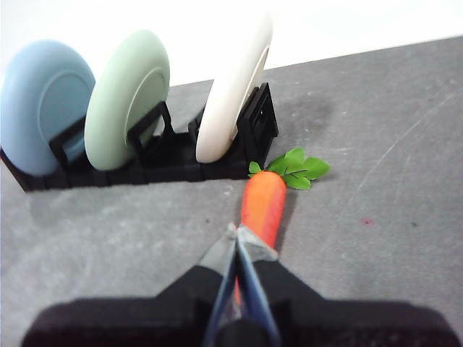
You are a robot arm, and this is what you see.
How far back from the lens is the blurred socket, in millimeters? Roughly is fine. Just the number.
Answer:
no blurred socket in this image
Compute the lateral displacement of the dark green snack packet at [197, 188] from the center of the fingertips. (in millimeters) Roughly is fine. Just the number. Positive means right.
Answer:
no dark green snack packet visible
